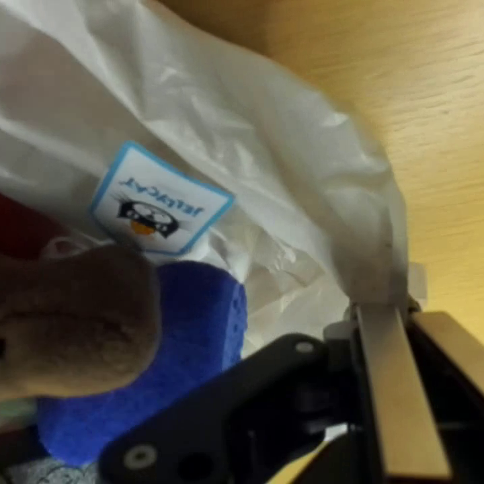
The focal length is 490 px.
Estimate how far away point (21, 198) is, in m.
0.147
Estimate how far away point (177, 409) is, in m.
0.096
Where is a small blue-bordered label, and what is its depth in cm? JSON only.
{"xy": [161, 197], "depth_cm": 13.6}
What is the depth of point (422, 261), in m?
0.278
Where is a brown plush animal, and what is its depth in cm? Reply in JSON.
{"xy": [58, 323], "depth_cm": 12.0}
